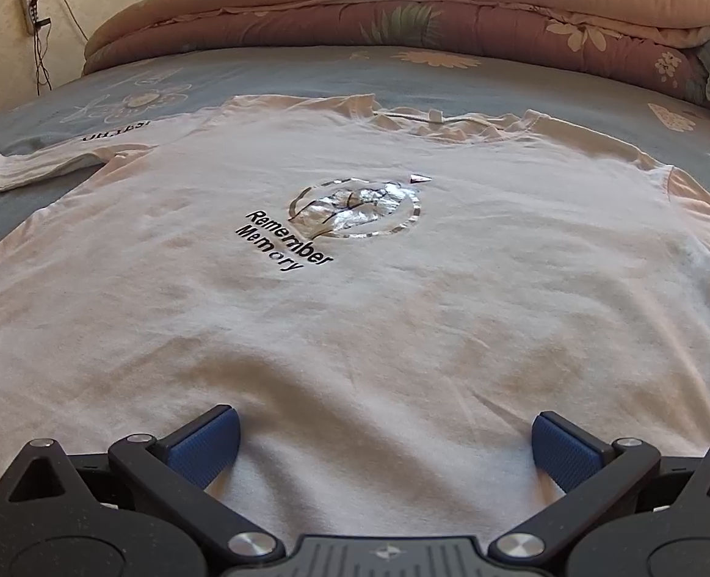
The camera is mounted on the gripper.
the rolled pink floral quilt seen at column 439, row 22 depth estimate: 30in.
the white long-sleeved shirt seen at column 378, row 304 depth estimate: 8in.
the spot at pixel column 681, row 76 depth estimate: 24in.
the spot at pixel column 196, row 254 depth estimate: 9in.
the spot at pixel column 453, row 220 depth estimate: 10in.
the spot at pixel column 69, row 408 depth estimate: 6in.
